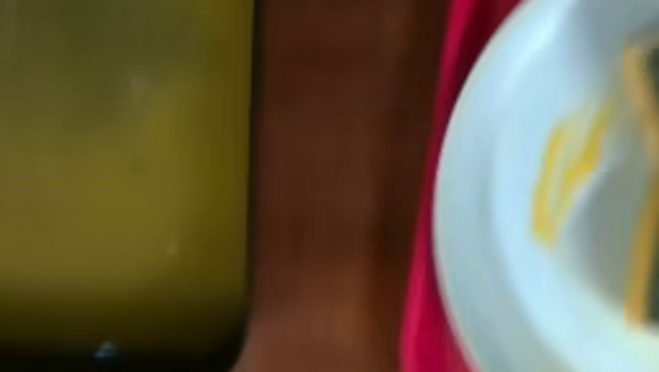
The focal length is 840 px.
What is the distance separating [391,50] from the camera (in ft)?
0.917

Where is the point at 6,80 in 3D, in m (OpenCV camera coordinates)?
(-0.105, -0.035, 0.294)

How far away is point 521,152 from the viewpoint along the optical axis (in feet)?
0.883

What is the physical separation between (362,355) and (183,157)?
3.50 inches

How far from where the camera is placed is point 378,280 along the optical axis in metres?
0.283

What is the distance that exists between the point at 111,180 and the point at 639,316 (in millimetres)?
181

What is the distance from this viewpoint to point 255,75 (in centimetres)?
28.4

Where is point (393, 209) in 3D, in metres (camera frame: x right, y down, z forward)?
(0.022, 0.008, 0.281)

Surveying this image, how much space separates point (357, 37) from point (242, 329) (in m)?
0.104

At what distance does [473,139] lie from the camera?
263mm

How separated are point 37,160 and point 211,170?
0.058 meters

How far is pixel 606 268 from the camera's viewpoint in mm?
267

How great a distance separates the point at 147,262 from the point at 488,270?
0.112 m

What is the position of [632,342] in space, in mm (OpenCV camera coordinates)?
(100, 52, 267)

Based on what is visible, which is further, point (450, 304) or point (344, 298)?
point (344, 298)

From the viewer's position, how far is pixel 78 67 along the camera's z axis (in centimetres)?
29.1

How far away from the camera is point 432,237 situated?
267 mm

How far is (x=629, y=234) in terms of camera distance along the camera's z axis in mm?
266

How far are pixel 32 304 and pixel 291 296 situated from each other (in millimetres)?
85
